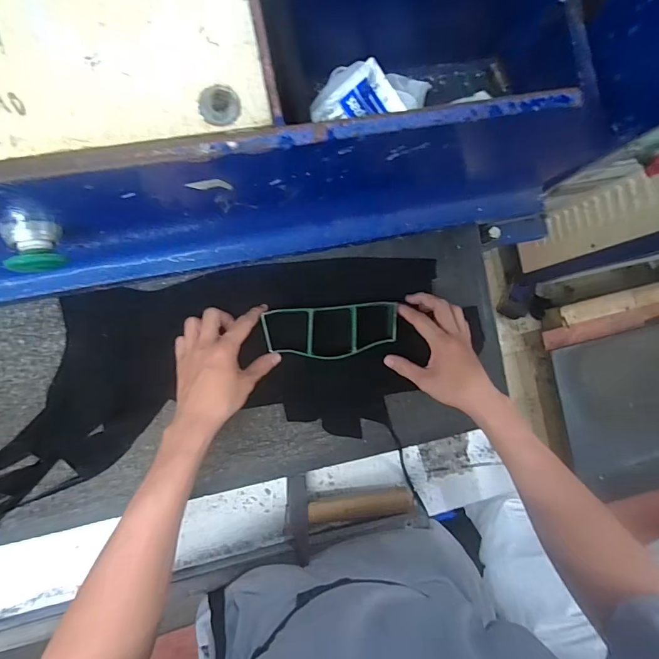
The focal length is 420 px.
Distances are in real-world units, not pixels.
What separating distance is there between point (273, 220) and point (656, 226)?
109.9 cm

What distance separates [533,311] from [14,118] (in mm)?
1771

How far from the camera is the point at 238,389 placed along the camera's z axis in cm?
47.0

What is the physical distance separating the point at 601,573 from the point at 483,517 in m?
1.096

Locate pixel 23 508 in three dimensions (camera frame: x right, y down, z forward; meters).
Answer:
(-0.351, 0.205, 0.478)

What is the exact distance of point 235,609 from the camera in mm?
472

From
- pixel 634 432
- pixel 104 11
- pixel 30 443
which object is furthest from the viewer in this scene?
pixel 634 432

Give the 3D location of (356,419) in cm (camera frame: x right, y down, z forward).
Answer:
(3.5, 11.8, 54.8)

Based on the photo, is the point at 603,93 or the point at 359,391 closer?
the point at 603,93

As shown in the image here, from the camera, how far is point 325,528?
0.564 m

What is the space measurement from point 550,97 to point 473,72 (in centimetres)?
26.0

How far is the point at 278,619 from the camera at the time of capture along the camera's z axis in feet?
1.374

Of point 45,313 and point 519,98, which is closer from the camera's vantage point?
point 519,98

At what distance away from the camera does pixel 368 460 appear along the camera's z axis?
577 millimetres

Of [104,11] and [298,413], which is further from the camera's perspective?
[298,413]

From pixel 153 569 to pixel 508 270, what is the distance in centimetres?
163.4

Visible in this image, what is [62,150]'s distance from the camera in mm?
230

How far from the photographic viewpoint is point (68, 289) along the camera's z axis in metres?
0.406

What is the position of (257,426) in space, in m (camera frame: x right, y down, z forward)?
(-0.091, 0.122, 0.526)

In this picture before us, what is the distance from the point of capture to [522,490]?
0.458 meters

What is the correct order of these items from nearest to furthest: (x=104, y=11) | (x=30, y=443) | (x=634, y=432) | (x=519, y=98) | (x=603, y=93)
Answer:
(x=104, y=11) → (x=519, y=98) → (x=603, y=93) → (x=30, y=443) → (x=634, y=432)

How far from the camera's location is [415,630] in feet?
1.008

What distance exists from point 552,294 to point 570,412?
488 mm
